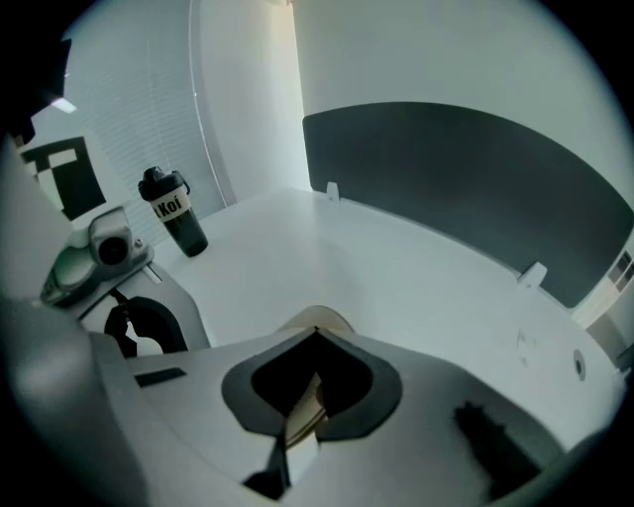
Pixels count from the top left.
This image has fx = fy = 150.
<question>closer to camera: the point at (396,180) or the point at (350,297)? Reply in plain English.</question>
<answer>The point at (350,297) sits closer.</answer>
<question>If I drew a straight line from the point at (306,268) to the point at (396,180), how long would it be? Reply in plain English.</question>
<answer>~0.269 metres</answer>
<question>How much distance separates the camera from the point at (310,198)? Reply in plain English.</question>
<answer>Its depth is about 0.485 metres.</answer>
<question>For my depth test, please say which of the point at (379,124) and the point at (287,211) is the farther object. Reply in plain English.</question>
<answer>The point at (287,211) is farther.</answer>
<question>Camera-to-point at (306,268) range? Reply in plain English.</question>
<answer>It's 0.252 metres away.</answer>
<question>Camera distance of the point at (199,159)? Reply in plain English.</question>
<answer>Close to 0.420 metres.</answer>
